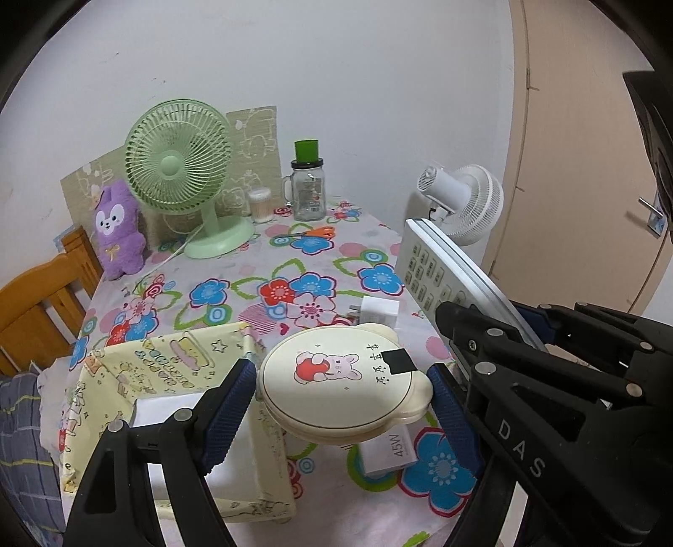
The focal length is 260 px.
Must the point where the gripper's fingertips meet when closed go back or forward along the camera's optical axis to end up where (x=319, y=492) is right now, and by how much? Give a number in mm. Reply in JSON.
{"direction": "forward", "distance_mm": 49}

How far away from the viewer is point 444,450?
0.202m

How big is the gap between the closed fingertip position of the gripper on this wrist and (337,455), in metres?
0.140

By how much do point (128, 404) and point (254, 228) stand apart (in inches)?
18.03

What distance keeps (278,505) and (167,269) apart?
508 millimetres

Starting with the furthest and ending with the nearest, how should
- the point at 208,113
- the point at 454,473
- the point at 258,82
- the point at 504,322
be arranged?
1. the point at 258,82
2. the point at 208,113
3. the point at 454,473
4. the point at 504,322

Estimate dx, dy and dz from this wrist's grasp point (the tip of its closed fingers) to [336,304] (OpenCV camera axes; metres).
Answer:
(-0.004, -0.020, 0.236)

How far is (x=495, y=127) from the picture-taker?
80.9 cm

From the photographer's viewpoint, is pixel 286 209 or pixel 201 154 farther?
pixel 286 209

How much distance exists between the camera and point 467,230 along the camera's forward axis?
2.293ft

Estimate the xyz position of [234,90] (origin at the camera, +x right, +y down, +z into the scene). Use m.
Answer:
(-0.245, -0.476, 0.426)

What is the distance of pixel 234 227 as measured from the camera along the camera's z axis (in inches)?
21.07

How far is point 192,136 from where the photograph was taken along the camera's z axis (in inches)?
11.87

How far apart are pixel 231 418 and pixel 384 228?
1.717 feet

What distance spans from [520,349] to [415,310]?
0.287 meters

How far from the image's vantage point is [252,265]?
451mm

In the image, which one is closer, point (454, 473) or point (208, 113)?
point (454, 473)

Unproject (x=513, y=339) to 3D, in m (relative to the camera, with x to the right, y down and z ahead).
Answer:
(0.069, 0.018, 0.084)

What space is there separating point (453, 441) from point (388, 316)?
233 mm

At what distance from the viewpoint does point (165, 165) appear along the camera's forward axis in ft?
1.004

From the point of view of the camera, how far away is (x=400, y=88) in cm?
58.5

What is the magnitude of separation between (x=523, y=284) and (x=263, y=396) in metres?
1.378

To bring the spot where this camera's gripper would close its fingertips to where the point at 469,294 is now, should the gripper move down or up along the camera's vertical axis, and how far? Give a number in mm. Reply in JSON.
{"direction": "up", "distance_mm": 35}

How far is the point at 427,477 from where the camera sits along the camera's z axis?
7.25 inches

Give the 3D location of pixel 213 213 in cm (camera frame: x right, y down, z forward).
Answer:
(-27.1, -17.6, 49.4)

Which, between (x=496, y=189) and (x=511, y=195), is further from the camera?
(x=511, y=195)

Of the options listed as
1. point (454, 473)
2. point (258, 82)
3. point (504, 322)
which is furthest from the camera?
point (258, 82)
